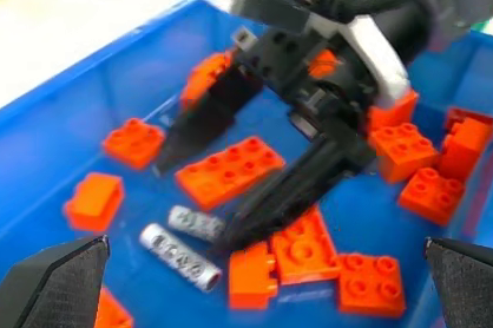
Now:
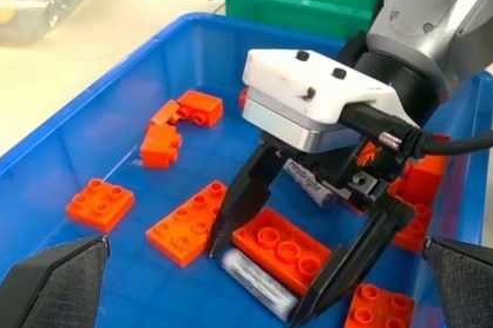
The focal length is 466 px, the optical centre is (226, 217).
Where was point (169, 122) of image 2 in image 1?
[211, 73]
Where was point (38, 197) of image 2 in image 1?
[77, 127]
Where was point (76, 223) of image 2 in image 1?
[110, 158]
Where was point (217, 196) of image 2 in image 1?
[253, 151]
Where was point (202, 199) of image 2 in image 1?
[236, 152]
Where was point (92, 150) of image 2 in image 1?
[134, 90]
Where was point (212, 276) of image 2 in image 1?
hidden
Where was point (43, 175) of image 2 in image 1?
[84, 106]
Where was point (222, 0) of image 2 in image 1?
out of view
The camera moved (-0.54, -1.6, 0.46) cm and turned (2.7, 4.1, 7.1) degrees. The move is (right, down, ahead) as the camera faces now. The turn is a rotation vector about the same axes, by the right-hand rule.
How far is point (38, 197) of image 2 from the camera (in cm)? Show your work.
Same point in image 1: (77, 127)
Lens distortion: small
Without the rotation = (77, 127) rotated by (-2.7, -4.1, -7.1) degrees = (32, 169)
Disparity in y = 169 - 197 = -28 px
Pixels from centre = 169 - 217 = -48 px
Depth = (focal length · move down - pixels from centre · move ahead) / disparity = (466 · (-1.6) - (-48) · 0.46) / (-28) = (-745.6 - (-22.08)) / (-28) = -723.52 / (-28) = 25.8 cm
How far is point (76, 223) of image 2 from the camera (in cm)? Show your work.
Same point in image 1: (110, 158)
Lens distortion: small
Without the rotation = (110, 158) rotated by (-2.7, -4.1, -7.1) degrees = (69, 196)
Disparity in y = 196 - 223 = -27 px
Pixels from centre = 196 - 217 = -21 px
Depth = (focal length · move down - pixels from centre · move ahead) / disparity = (466 · (-1.6) - (-21) · 0.46) / (-27) = (-745.6 - (-9.66)) / (-27) = -735.94 / (-27) = 27.3 cm
